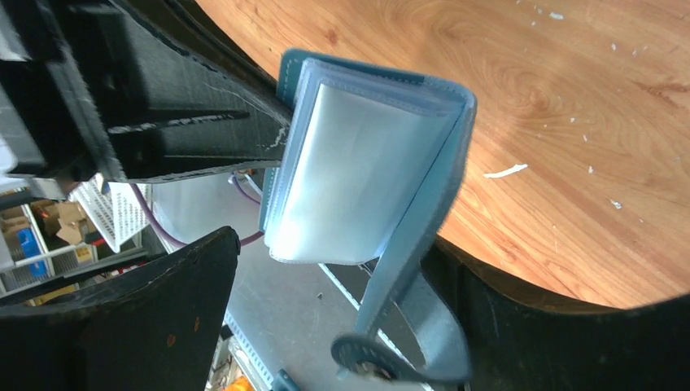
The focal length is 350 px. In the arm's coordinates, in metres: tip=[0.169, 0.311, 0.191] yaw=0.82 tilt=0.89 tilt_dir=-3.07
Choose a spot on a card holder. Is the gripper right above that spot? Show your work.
Card holder: pixel (456, 155)
Spot straight below the gripper: (331, 233)
Error right in the image ~ 0.043 m
Error up in the image ~ 0.037 m
Image right, in the arm's axes = (cos(yaw), sin(yaw)) = (cos(0.82), sin(0.82)) = (0.682, 0.731)
Image up, in the arm's axes = (-sin(yaw), cos(yaw)) = (-0.731, 0.682)
Move = error right * image right + error up * image up = 0.043 * (0.682, 0.731) + 0.037 * (-0.731, 0.682) = (0.002, 0.057) m
New position = tip + move = (0.169, 0.311) + (0.002, 0.057) = (0.171, 0.368) m
Distance to move = sqrt(0.002**2 + 0.057**2) = 0.057 m
Lined up (within 0.02 m)? 0.057 >= 0.02, so no
